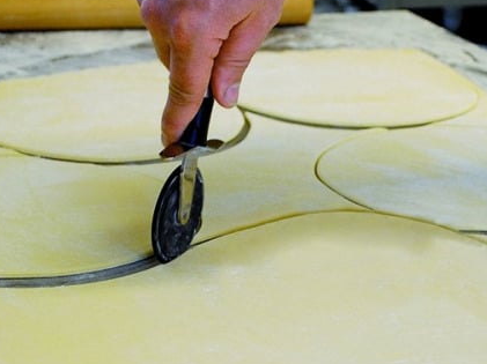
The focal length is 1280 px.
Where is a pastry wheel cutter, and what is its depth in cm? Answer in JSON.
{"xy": [184, 187], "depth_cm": 90.8}
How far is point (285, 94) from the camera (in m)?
1.282
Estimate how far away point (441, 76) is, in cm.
135.7
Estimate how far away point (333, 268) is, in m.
0.920
